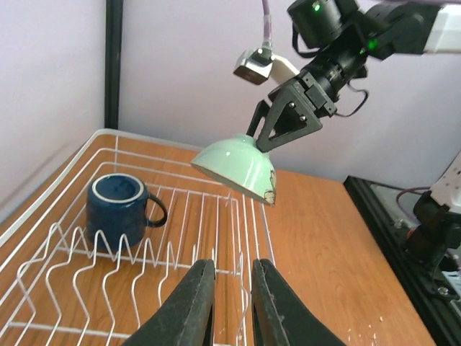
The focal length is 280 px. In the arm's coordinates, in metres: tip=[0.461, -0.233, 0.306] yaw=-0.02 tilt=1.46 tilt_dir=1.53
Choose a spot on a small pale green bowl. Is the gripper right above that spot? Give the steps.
Small pale green bowl: at (234, 162)
Spot straight below the gripper: below the image
Offset right in the image ≈ 0.018 m
Offset up in the image ≈ 0.215 m
Image right, in the arm's axes = (cos(yaw), sin(yaw)) = (cos(-0.02), sin(-0.02)) = (1.000, -0.020)
Image up, in the arm's axes = (-sin(yaw), cos(yaw)) = (0.020, 1.000)
Move = offset right × image right + offset up × image up = 0.018 × (1.000, -0.020) + 0.215 × (0.020, 1.000) = (0.022, 0.215) m
Goal = tip + move = (0.461, -0.233) + (0.022, 0.215) = (0.483, -0.018) m
Distance to move = √(0.022² + 0.215²) = 0.216 m
Lined up (within 0.02 m)? 0.216 ≥ 0.02, so no
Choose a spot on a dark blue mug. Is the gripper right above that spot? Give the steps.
Dark blue mug: at (117, 210)
Spot straight below the gripper: below the image
Offset right in the image ≈ -0.119 m
Offset up in the image ≈ 0.235 m
Image right, in the arm's axes = (cos(yaw), sin(yaw)) = (cos(-0.02), sin(-0.02)) = (1.000, -0.020)
Image up, in the arm's axes = (-sin(yaw), cos(yaw)) = (0.020, 1.000)
Move = offset right × image right + offset up × image up = -0.119 × (1.000, -0.020) + 0.235 × (0.020, 1.000) = (-0.114, 0.237) m
Goal = tip + move = (0.461, -0.233) + (-0.114, 0.237) = (0.347, 0.004) m
Distance to move = √((-0.114)² + 0.237²) = 0.263 m
Lined up (within 0.02 m)? 0.263 ≥ 0.02, so no
